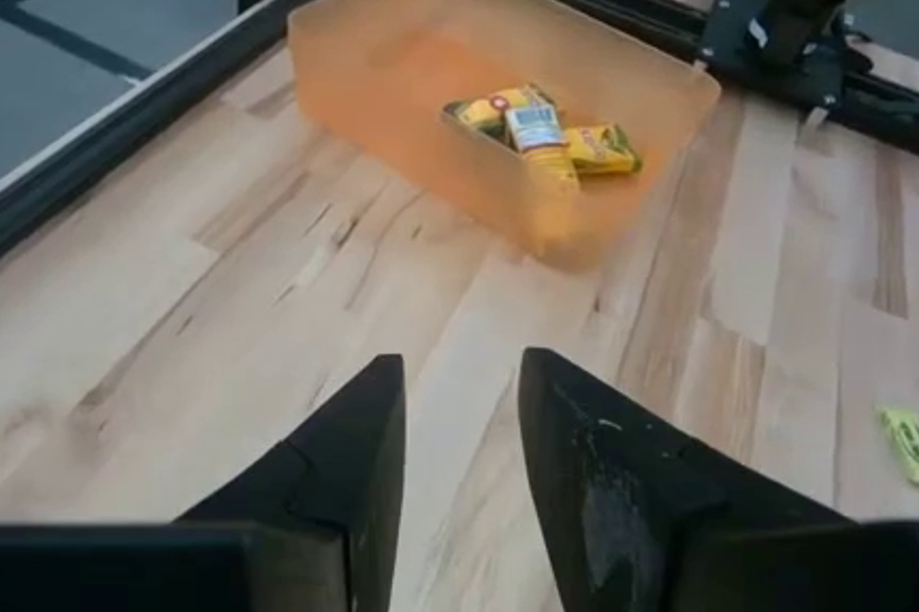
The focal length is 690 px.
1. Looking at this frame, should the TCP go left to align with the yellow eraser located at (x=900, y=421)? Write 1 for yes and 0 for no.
0
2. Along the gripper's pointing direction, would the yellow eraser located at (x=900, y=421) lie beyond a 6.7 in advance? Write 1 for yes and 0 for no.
1
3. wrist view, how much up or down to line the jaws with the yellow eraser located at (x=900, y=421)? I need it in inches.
down: 6.5
